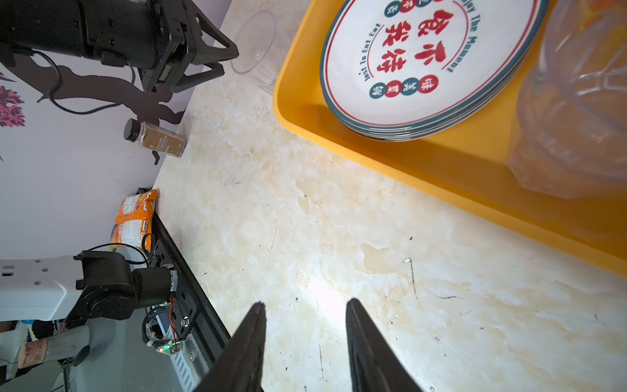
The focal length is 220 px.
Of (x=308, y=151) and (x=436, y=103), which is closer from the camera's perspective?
(x=436, y=103)

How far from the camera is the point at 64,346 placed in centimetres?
55.5

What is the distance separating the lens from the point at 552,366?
0.524 feet

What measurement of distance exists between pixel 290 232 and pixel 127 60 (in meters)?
0.254

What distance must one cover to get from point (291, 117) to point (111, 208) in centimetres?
60.6

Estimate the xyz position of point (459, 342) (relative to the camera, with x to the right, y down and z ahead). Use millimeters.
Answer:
(134, 126, 190)

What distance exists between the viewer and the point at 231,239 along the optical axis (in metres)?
0.371

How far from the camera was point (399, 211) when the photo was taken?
0.772 ft

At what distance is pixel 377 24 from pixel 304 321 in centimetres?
34.7

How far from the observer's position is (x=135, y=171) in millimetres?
591

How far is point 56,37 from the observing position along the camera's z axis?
0.588 feet

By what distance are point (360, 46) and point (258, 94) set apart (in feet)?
0.673

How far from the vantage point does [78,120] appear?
47.7 cm

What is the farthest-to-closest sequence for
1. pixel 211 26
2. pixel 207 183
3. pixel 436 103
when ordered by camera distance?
pixel 207 183 → pixel 211 26 → pixel 436 103

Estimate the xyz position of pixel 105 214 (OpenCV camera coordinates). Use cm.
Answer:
(-52.8, 7.2, 58.4)

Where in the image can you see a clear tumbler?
(577, 101)

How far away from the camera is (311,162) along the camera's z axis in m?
0.311

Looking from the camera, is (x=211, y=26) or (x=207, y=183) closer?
(x=211, y=26)
